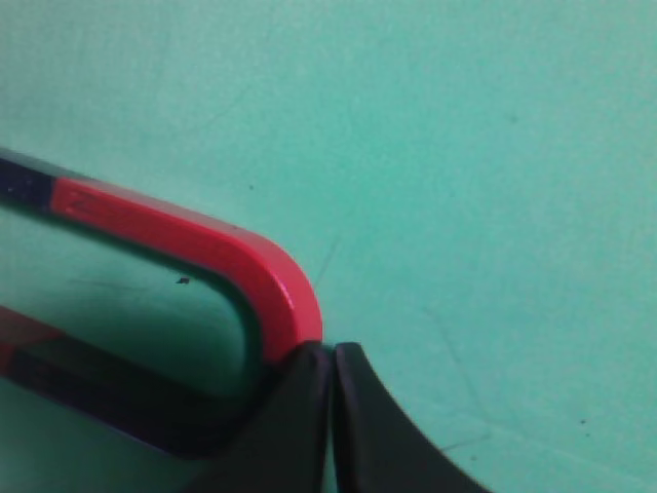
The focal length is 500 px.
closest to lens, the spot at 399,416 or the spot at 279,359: the spot at 399,416
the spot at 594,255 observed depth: 11 cm
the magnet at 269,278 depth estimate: 11 cm
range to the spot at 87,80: 13 cm
